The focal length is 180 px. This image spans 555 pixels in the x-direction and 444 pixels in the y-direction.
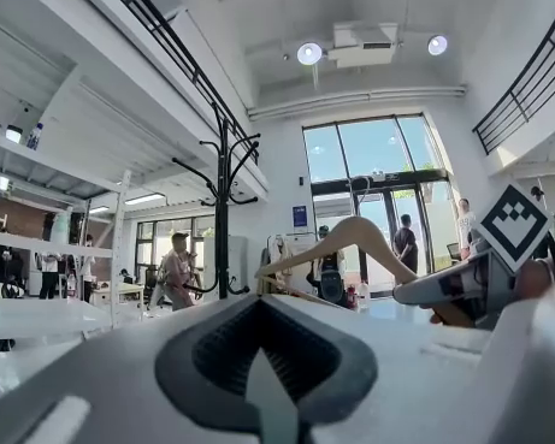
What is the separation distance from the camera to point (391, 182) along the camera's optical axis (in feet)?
12.348

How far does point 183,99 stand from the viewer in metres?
1.338

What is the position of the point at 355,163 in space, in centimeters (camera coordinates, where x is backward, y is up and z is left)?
(-395.8, 133.4, -184.1)

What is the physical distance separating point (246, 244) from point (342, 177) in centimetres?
262.7

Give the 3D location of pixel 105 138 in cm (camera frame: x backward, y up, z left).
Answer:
(-154.9, 101.7, 216.9)

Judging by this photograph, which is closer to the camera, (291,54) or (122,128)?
(122,128)

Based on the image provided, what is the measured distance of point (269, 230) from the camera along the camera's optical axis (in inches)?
155.62

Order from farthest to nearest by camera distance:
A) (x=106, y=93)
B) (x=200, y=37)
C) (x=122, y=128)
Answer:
(x=200, y=37)
(x=122, y=128)
(x=106, y=93)

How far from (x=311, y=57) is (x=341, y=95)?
3.954 ft

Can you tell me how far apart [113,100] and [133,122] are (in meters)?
0.352

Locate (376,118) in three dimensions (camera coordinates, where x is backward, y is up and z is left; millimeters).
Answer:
(-4004, 2593, -2621)

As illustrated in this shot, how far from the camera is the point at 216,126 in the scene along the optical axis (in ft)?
5.967

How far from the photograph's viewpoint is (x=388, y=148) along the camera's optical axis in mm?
3871

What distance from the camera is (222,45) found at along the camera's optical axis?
2.448 m

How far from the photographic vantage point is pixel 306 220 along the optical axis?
12.673ft

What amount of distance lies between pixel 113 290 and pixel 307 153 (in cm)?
433.5

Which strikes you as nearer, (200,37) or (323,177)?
(200,37)

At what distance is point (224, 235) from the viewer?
24.41 inches

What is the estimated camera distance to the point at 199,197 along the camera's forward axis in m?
4.062

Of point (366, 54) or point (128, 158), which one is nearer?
point (128, 158)

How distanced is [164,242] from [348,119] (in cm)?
583.2

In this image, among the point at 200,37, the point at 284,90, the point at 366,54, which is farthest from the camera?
the point at 284,90

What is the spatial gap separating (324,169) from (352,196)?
89.0 centimetres
